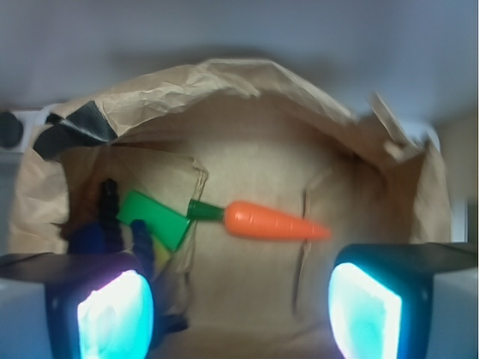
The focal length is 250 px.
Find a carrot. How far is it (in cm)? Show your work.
Pixel: (245, 218)
Endpoints: (189, 209), (330, 233)
Size in the image = √((330 − 189)² + (233 − 209)²) = 143 px
Real size ≈ 12.4 cm
Depth = focal length × real size / size in the image = 250 × 12.4 / 143 = 21.7 cm
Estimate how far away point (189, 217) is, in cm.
20.6
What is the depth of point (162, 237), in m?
0.206
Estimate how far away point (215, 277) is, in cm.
22.0
